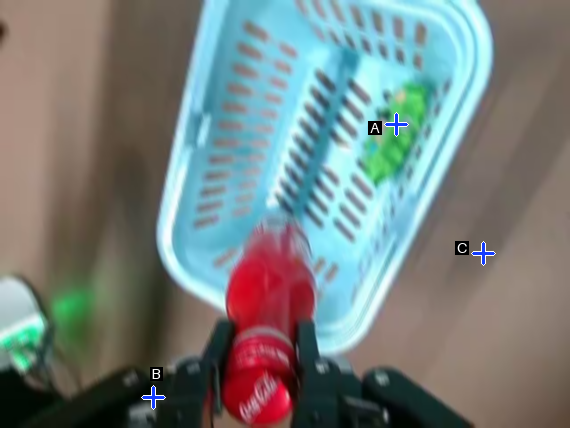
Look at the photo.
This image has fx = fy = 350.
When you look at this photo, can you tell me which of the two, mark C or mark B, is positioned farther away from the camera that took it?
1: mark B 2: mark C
2
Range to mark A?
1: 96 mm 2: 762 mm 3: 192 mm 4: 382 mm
4
